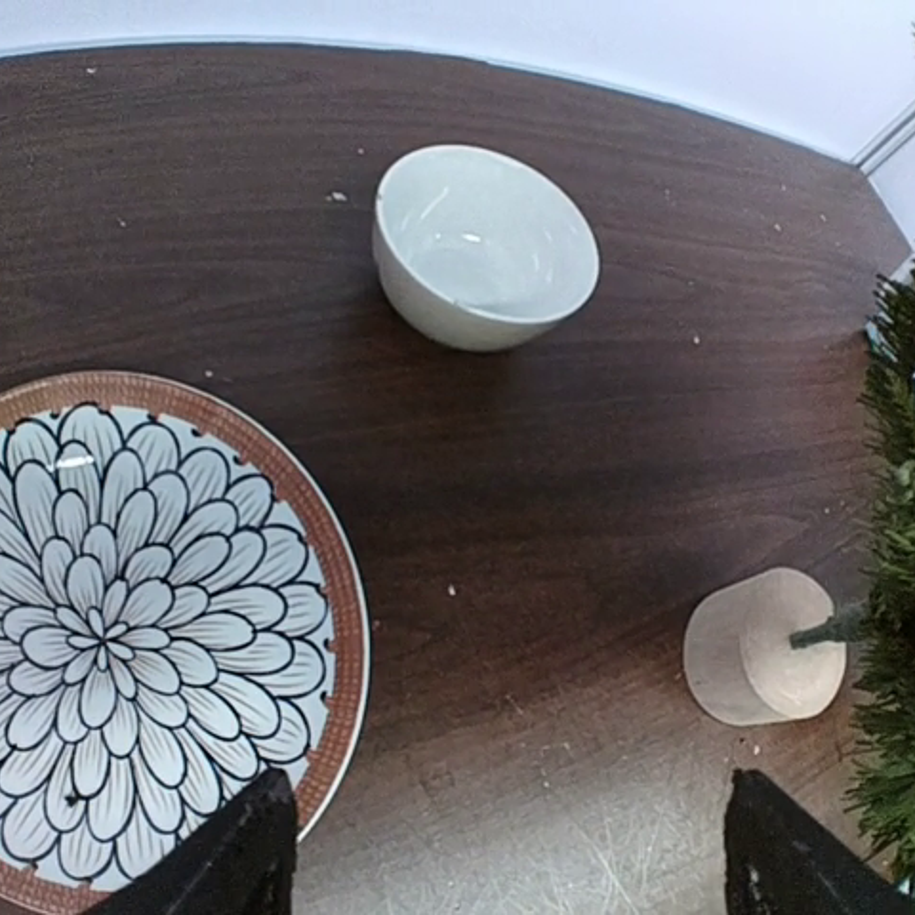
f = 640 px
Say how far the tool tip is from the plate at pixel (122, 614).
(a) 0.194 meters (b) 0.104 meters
(a) 0.194 meters
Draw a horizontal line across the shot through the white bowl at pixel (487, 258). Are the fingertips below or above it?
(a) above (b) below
(b) below
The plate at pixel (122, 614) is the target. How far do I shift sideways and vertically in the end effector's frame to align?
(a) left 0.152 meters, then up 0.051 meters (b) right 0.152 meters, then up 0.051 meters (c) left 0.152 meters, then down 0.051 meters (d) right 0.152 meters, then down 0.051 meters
(c) left 0.152 meters, then down 0.051 meters
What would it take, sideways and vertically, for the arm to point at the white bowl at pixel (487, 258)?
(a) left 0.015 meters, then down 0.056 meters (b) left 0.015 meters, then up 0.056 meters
(b) left 0.015 meters, then up 0.056 meters
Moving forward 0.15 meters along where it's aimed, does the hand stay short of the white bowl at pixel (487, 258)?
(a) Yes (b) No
(a) Yes
